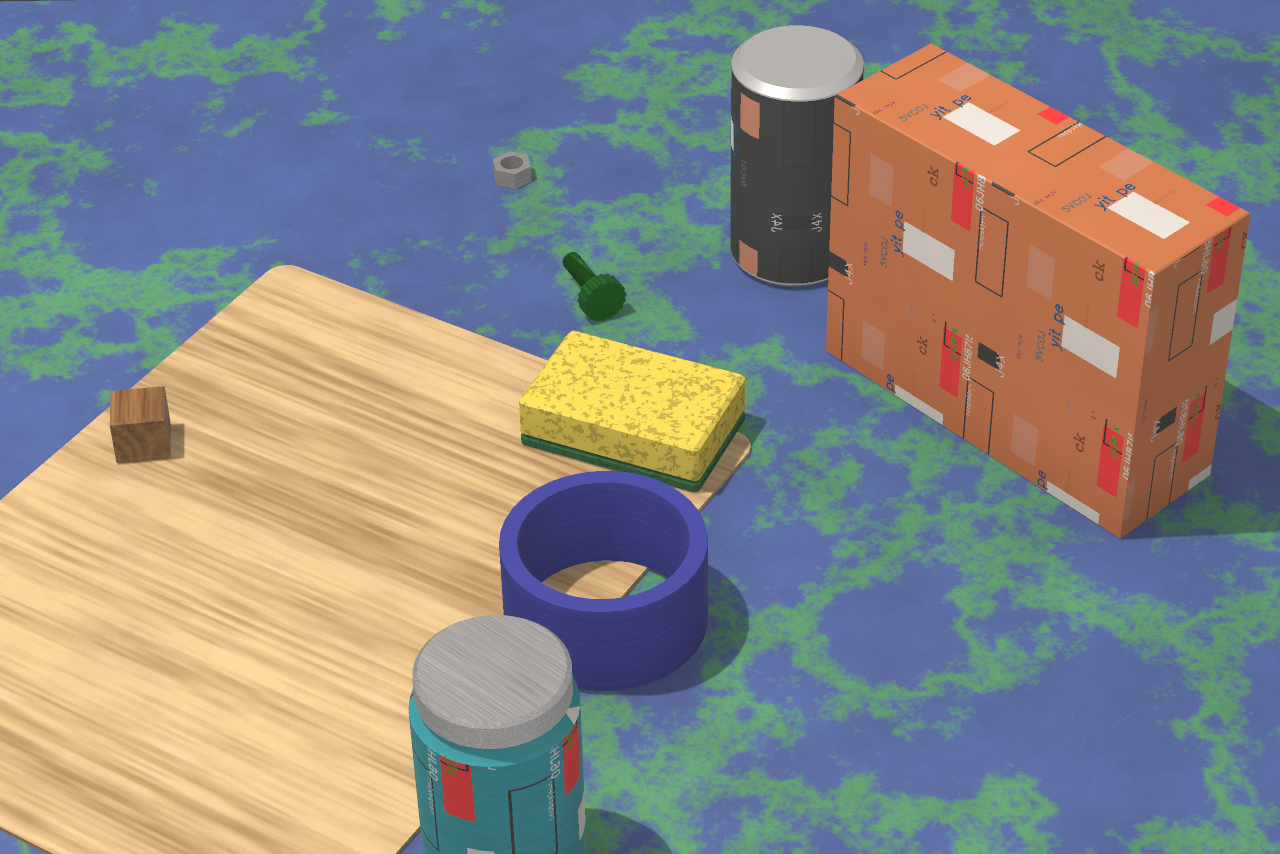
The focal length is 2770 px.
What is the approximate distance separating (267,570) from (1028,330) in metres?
0.366

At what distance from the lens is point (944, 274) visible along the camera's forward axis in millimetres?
1296

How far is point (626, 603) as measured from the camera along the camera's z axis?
118.7 centimetres

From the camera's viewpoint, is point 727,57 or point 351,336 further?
point 727,57

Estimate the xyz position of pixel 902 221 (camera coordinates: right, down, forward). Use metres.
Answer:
(0.123, -0.097, 1.302)

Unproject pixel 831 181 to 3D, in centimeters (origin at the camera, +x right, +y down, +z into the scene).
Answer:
(9.6, -12.4, 139.7)

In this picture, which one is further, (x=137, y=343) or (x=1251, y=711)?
(x=137, y=343)

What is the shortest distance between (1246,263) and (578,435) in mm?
379

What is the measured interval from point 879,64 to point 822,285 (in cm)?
21.4

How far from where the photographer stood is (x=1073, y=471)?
50.79 inches

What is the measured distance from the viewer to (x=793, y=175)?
4.556 feet

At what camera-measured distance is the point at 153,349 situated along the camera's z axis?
55.41 inches

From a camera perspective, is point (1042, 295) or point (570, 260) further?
point (570, 260)

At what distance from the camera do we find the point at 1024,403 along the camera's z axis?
50.97 inches

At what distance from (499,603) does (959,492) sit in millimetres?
228

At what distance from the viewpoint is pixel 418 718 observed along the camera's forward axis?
1.073 metres

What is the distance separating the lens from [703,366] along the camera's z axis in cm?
134.1

